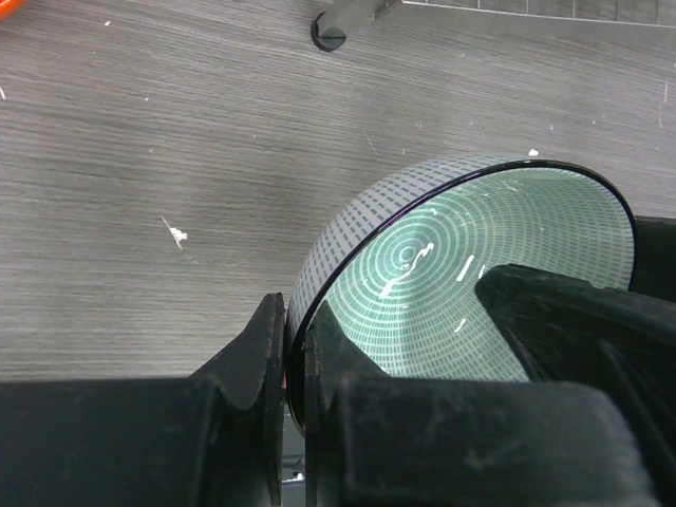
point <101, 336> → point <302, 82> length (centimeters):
20.4
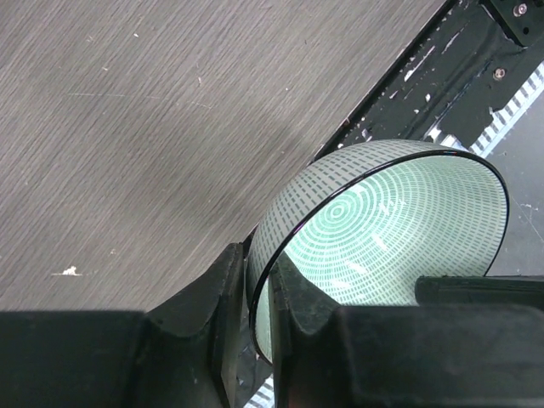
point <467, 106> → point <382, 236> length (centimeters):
24.3
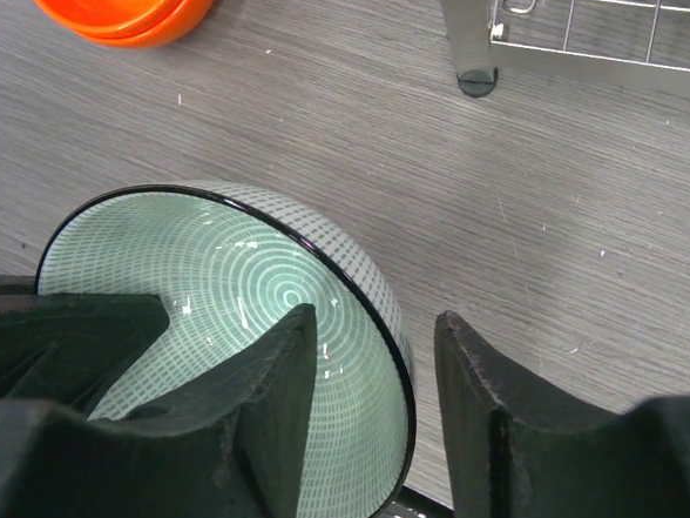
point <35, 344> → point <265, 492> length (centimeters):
9.1
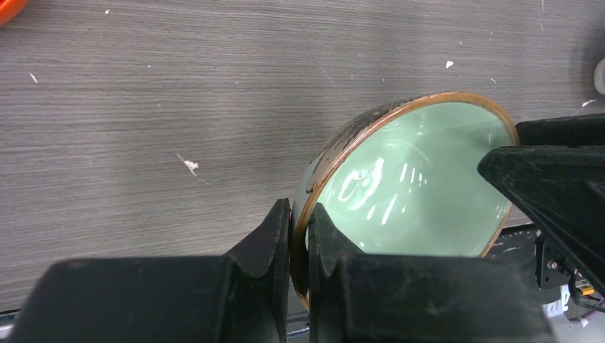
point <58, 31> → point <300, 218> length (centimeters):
23.4
